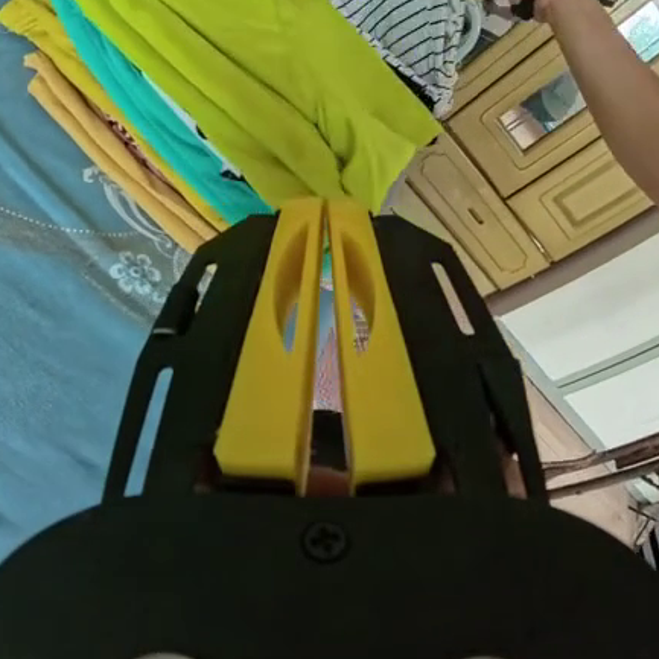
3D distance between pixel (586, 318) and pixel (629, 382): 0.64 m.
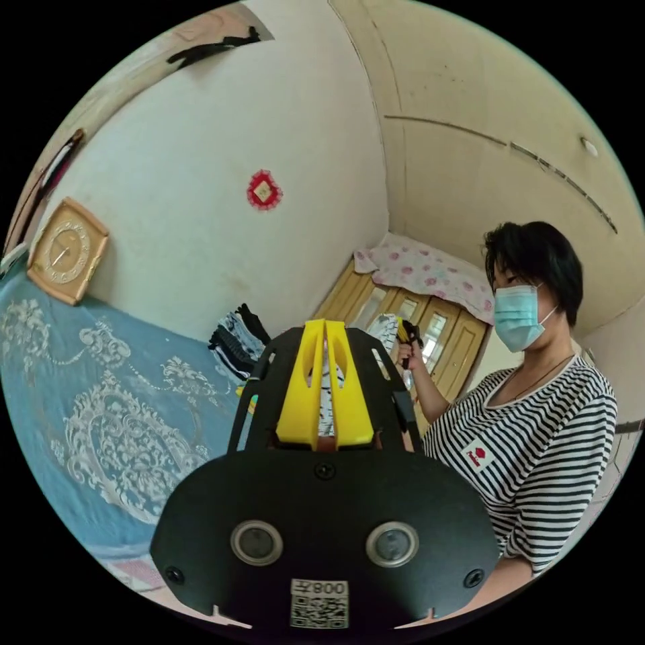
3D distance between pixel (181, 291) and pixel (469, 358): 3.20 m.
